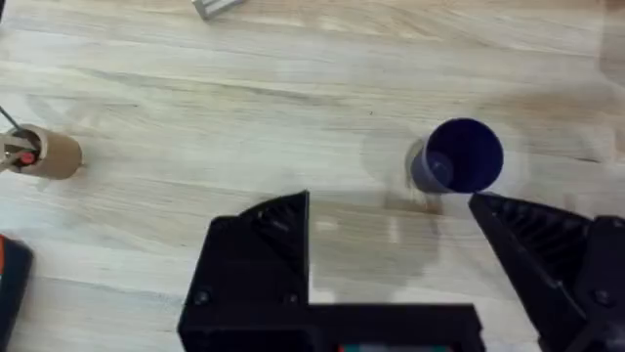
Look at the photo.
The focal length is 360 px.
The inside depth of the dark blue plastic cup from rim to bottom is 100 mm.
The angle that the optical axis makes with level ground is 81°.
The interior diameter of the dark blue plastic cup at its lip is 69 mm.
